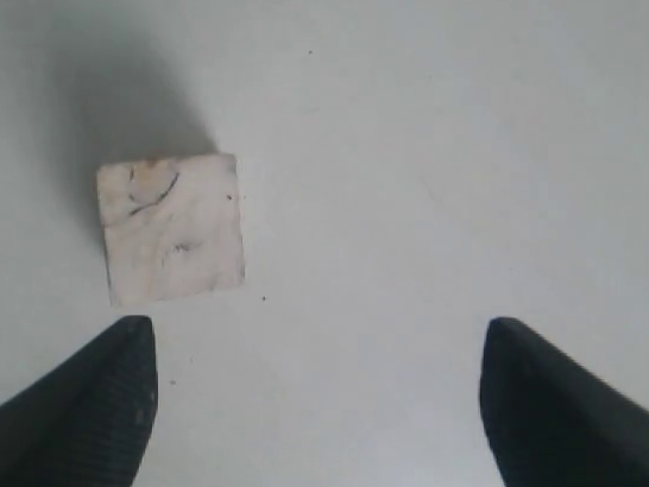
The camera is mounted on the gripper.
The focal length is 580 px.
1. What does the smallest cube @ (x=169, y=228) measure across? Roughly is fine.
about 4 cm
